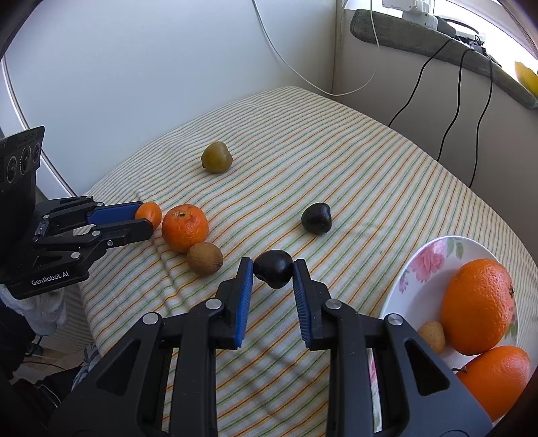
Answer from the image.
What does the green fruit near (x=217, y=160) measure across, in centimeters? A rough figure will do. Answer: 3 cm.
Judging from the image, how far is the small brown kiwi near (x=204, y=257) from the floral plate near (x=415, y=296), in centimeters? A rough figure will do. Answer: 15 cm.
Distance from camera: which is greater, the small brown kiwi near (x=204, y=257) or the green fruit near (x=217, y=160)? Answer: The green fruit.
